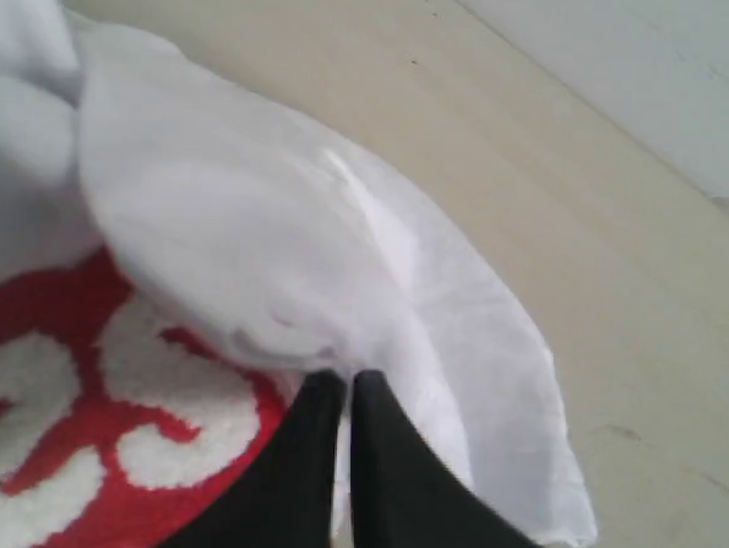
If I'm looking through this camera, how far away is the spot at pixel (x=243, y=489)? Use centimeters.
7.6 centimeters
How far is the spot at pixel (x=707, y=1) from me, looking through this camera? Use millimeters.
227 millimeters
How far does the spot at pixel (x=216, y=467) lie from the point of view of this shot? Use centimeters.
13.5 centimeters
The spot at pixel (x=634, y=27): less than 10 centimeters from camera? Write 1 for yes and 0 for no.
0
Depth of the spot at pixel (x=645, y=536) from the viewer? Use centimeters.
18.7 centimeters
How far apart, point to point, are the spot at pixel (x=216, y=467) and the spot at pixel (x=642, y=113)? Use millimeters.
236 millimeters
